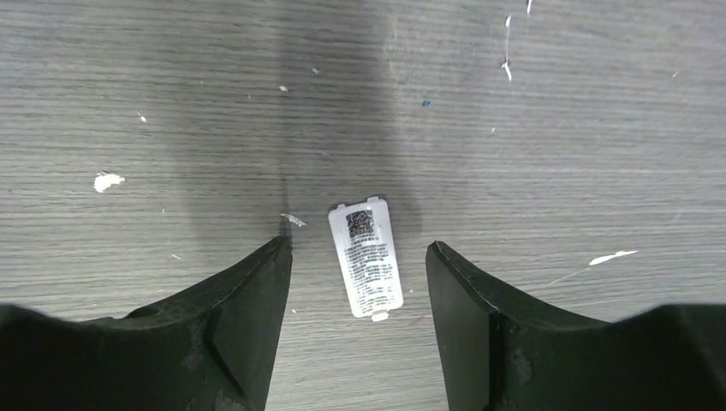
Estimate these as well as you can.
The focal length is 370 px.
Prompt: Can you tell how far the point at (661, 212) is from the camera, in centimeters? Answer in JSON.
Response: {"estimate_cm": 18.4}

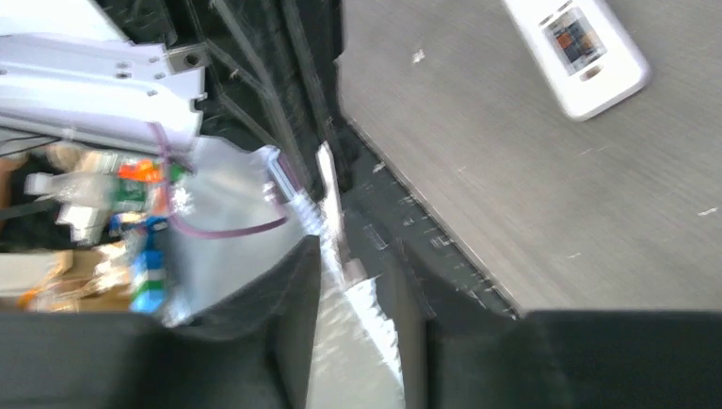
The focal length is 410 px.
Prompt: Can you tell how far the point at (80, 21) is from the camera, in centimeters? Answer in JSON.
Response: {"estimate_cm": 25.5}

